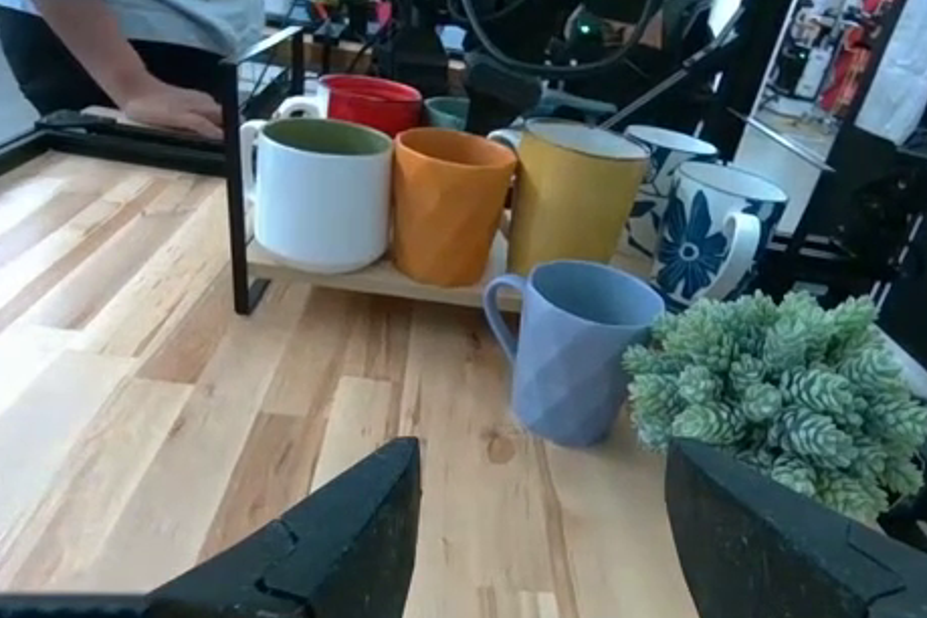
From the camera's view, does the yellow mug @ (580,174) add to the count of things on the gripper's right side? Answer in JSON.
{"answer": "yes"}

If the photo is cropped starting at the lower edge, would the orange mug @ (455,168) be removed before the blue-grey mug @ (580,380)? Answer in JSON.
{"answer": "no"}

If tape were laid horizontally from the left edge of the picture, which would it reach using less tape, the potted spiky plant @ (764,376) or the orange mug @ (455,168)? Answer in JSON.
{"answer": "the orange mug"}

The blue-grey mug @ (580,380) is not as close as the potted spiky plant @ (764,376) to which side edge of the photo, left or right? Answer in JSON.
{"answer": "right"}

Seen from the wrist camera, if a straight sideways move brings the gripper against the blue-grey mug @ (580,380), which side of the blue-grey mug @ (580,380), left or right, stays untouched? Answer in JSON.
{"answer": "right"}

